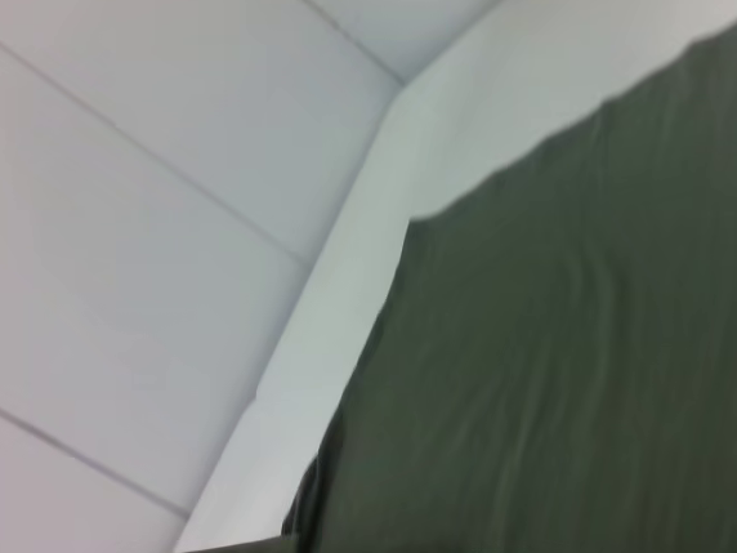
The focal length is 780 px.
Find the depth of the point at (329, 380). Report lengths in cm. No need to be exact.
84 cm.
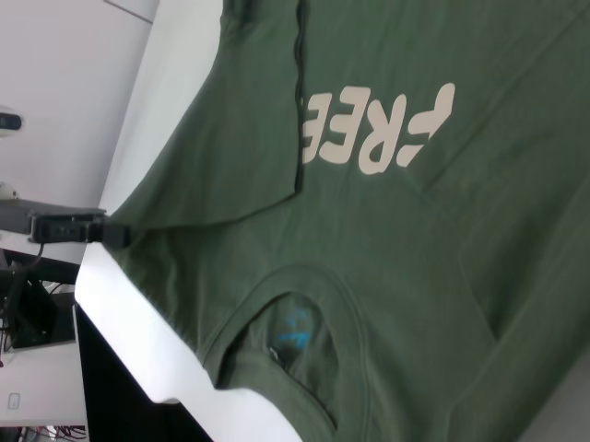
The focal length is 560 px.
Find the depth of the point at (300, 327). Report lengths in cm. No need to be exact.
37 cm.
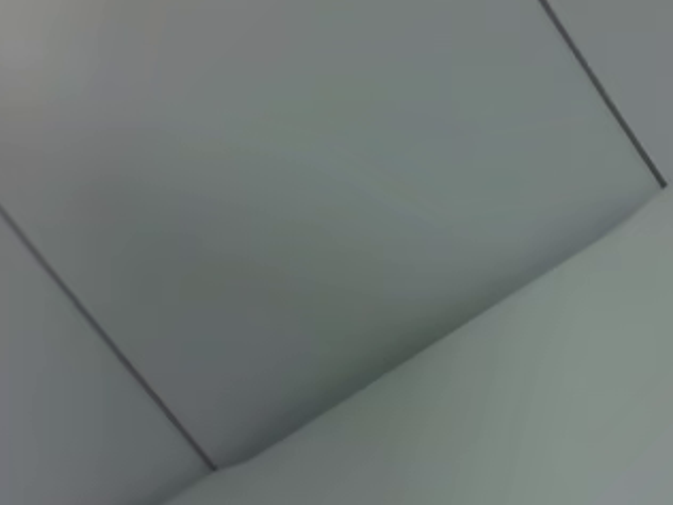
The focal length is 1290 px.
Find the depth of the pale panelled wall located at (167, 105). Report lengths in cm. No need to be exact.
88 cm.
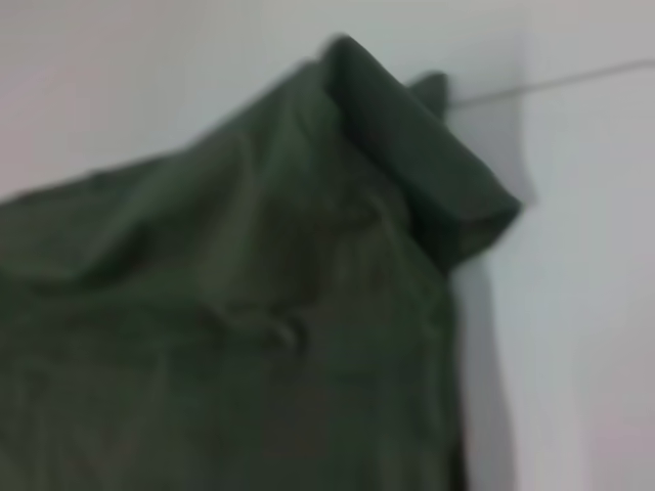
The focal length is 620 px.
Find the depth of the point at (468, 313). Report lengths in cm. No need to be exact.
28 cm.
